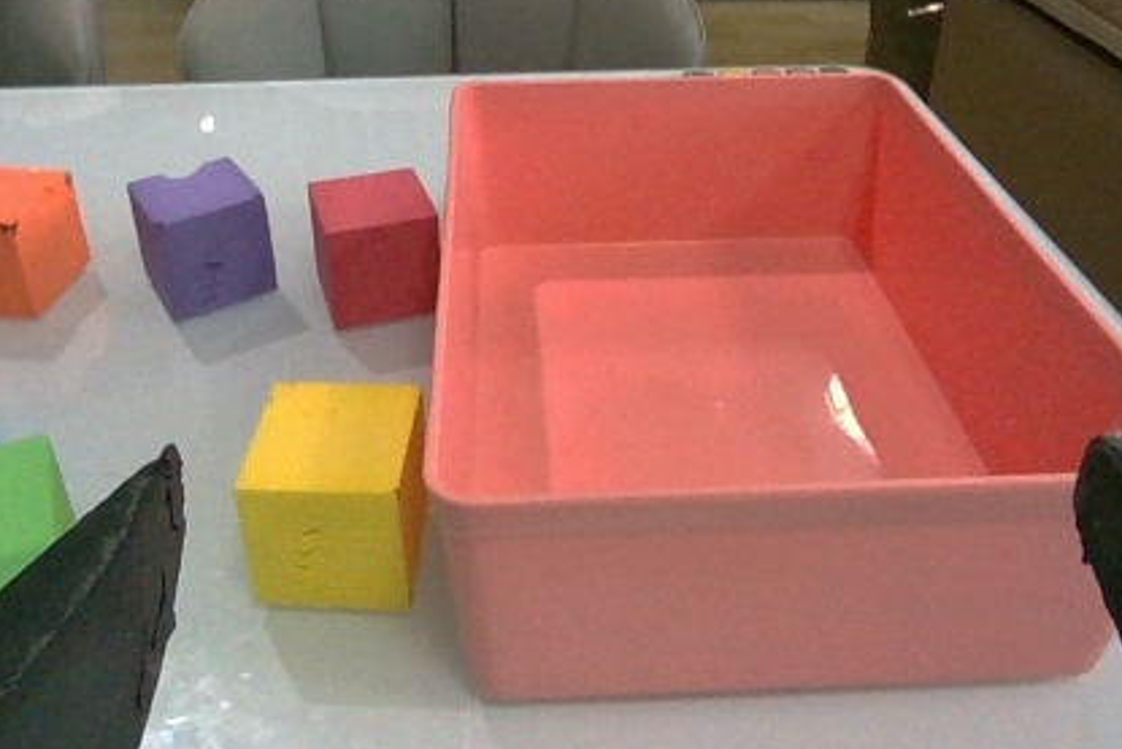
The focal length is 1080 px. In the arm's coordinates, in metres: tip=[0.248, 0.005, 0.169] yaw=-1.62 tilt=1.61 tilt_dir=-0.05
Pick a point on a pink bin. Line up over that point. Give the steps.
Pink bin: at (793, 612)
Going straight down, the gripper lands: below the image
Gap right in the image ≈ 0.081 m
Gap up in the image ≈ 0.173 m
Image right, in the arm's axes = (cos(yaw), sin(yaw)) = (cos(-1.62), sin(-1.62)) = (-0.049, -0.999)
Image up, in the arm's axes = (-sin(yaw), cos(yaw)) = (0.999, -0.049)
Move = gap right × image right + gap up × image up = 0.081 × (-0.049, -0.999) + 0.173 × (0.999, -0.049) = (0.169, -0.089) m
Target = tip + move = (0.248, 0.005) + (0.169, -0.089) = (0.417, -0.084) m
Distance to move = √(0.169² + (-0.089)²) = 0.191 m
Lined up before moving (within 0.02 m)? 0.191 ≥ 0.02, so no
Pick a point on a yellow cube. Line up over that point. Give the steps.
Yellow cube: at (333, 496)
Going straight down, the gripper lands: below the image
Gap right in the image ≈ -0.073 m
Gap up in the image ≈ 0.215 m
Image right, in the arm's axes = (cos(yaw), sin(yaw)) = (cos(-1.62), sin(-1.62)) = (-0.049, -0.999)
Image up, in the arm's axes = (-sin(yaw), cos(yaw)) = (0.999, -0.049)
Move = gap right × image right + gap up × image up = -0.073 × (-0.049, -0.999) + 0.215 × (0.999, -0.049) = (0.218, 0.062) m
Target = tip + move = (0.248, 0.005) + (0.218, 0.062) = (0.466, 0.067) m
Distance to move = √(0.218² + 0.062²) = 0.227 m
Lined up before moving (within 0.02 m)? 0.227 ≥ 0.02, so no
